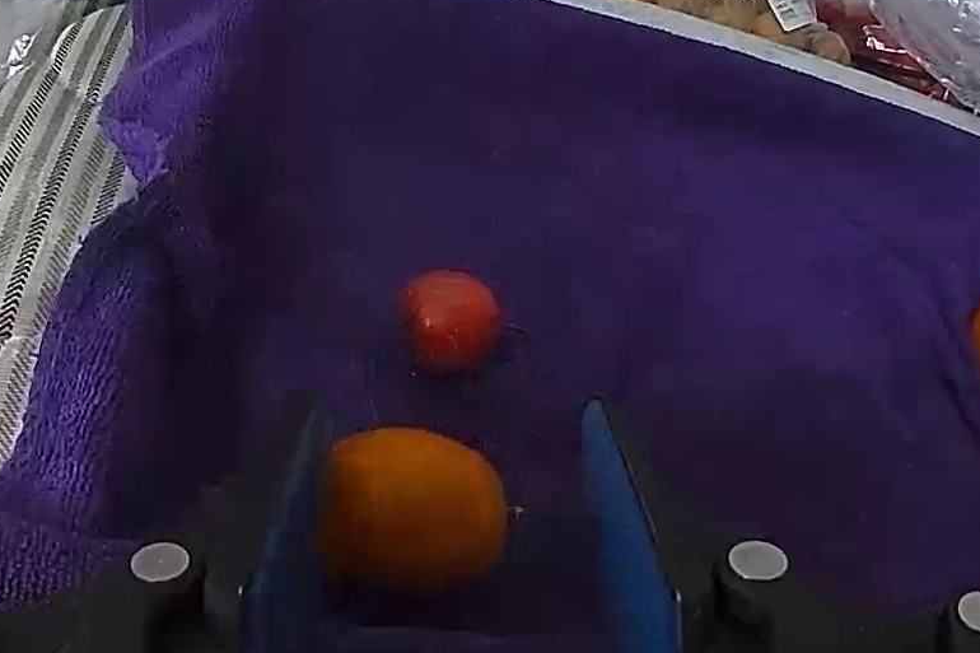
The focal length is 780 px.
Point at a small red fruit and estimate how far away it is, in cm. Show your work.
Position in the image: (452, 321)
Endpoints: (451, 270), (451, 373)
Size in pixels = 373 − 270 = 103 px
Actual size ≈ 2.2 cm
Distance from the camera = focal length × actual size ÷ size in pixels = 780 × 2.2 ÷ 103 = 16.7 cm
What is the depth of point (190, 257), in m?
0.15
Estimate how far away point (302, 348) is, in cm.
17.0
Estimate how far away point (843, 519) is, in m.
0.17
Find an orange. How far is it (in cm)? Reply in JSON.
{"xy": [414, 509], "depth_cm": 12.3}
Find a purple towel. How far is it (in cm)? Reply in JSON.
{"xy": [598, 172], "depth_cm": 24.2}
